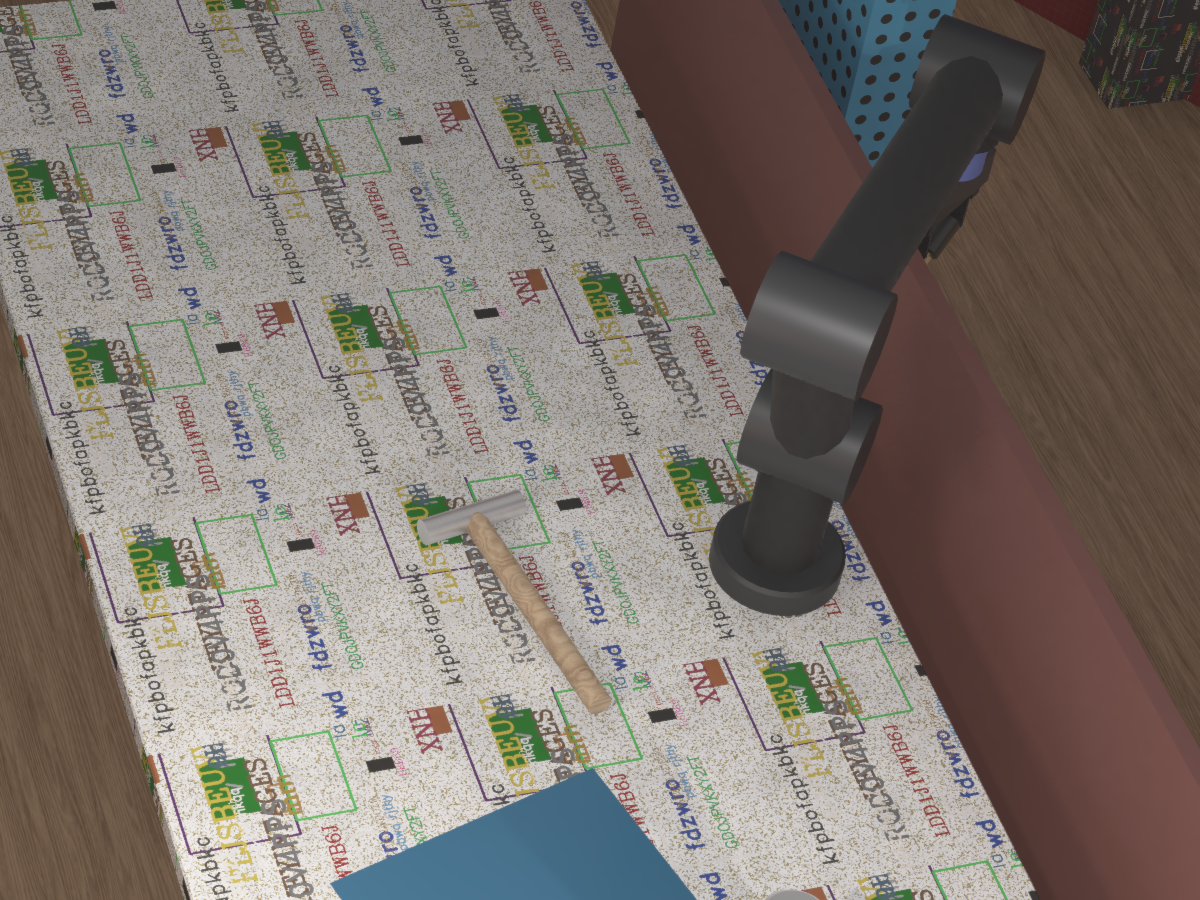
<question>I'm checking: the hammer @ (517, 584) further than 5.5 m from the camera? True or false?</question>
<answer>false</answer>
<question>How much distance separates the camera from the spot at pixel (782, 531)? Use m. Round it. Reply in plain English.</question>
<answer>Close to 3.3 m.</answer>
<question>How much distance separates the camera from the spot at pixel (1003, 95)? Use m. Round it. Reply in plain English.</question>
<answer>3.5 m, roughly.</answer>
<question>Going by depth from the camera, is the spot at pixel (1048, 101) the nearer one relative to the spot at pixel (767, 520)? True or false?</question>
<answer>false</answer>
